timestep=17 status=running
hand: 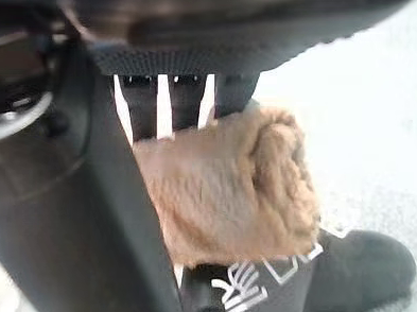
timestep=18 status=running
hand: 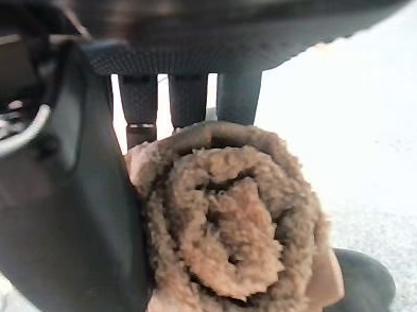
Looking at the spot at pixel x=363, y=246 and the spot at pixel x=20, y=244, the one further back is the spot at pixel x=363, y=246.
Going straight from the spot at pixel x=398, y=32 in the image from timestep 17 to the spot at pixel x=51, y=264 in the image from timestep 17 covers 0.91 m.
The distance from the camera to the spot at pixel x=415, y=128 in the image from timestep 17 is 0.61 m.
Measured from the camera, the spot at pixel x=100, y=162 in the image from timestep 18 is 0.06 m away.
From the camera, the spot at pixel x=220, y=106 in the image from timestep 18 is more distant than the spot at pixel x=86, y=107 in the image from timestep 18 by 0.05 m.
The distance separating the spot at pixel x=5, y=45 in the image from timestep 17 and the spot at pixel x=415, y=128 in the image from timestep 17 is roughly 0.68 m.
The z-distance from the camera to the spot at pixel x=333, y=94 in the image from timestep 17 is 0.78 m.
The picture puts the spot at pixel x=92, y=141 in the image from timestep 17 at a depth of 0.06 m.
